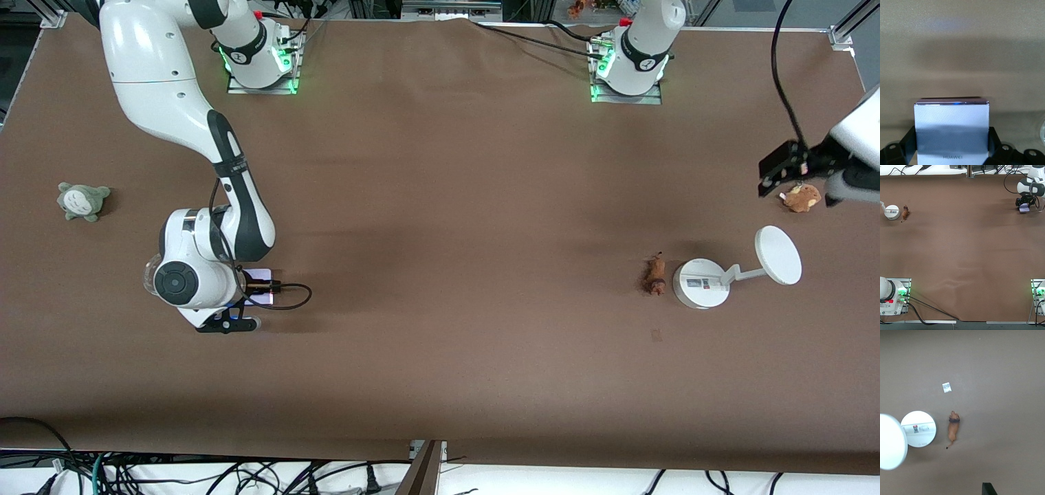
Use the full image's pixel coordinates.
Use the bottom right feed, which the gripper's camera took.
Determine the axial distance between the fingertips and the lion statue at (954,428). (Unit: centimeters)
38.4 centimeters
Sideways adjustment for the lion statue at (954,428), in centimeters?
Right 4.8 centimeters
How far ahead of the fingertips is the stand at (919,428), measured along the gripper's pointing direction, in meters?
0.412 meters
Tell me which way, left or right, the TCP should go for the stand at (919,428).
Left
